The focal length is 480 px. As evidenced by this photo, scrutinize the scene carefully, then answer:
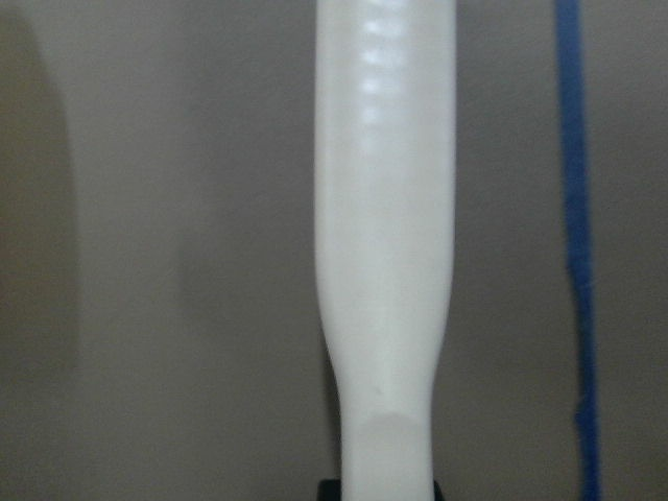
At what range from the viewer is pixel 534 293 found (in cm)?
20.5

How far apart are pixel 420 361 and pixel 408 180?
0.147ft

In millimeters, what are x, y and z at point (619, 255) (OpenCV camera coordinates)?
(117, 3, 198)

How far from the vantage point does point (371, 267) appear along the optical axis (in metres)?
0.12

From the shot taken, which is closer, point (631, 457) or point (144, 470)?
point (631, 457)

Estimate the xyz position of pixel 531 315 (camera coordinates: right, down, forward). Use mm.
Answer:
(84, 28, 206)

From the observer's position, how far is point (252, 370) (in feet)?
0.76

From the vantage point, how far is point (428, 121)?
4.78 inches

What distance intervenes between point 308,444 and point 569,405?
0.12 meters

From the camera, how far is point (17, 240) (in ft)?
0.82

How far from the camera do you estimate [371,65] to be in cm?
12.0

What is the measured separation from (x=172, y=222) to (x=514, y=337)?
0.17 metres

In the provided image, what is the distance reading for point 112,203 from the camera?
23.8 cm

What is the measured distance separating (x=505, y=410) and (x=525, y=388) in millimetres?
13

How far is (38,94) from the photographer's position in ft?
0.79

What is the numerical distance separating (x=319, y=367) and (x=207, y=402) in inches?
2.36

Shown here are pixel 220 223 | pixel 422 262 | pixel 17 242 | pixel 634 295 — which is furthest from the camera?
pixel 17 242

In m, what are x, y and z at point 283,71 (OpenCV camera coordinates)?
(-0.024, -0.081, 0.219)

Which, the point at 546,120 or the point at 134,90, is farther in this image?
the point at 134,90

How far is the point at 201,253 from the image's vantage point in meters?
0.23

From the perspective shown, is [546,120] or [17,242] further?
[17,242]

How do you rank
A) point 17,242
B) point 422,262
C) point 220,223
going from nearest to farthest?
point 422,262, point 220,223, point 17,242

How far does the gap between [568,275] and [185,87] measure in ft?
0.63
